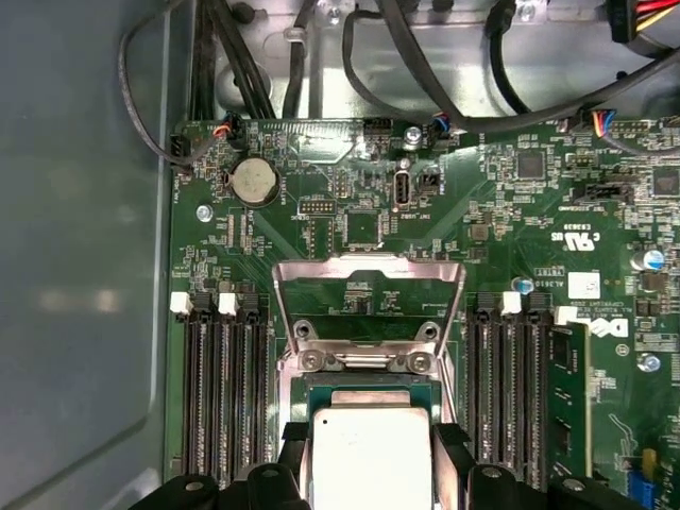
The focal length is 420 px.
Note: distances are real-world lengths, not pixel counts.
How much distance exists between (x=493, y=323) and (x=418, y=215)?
0.057m

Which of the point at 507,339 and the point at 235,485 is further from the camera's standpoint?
the point at 507,339

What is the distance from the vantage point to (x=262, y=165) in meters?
0.187

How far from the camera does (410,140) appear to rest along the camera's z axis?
18.8 cm

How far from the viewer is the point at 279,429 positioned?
0.606ft

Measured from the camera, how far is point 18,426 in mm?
112

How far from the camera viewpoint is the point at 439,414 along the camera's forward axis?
0.172 meters

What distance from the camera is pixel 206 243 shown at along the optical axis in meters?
0.193

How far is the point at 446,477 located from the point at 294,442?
46mm

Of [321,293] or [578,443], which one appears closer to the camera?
[578,443]

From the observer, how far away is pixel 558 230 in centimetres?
18.3

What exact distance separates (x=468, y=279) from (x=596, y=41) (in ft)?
0.437

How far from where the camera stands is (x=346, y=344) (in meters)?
0.183

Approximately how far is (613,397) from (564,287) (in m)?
0.051

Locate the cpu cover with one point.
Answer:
(370,266)

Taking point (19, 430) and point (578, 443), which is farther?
point (578, 443)

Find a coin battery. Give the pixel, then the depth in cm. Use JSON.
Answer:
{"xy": [256, 180], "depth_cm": 18.6}

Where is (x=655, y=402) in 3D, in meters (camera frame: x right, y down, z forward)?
(0.134, 0.060, 0.177)

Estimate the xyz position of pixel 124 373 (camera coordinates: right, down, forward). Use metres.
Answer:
(-0.084, 0.044, 0.163)
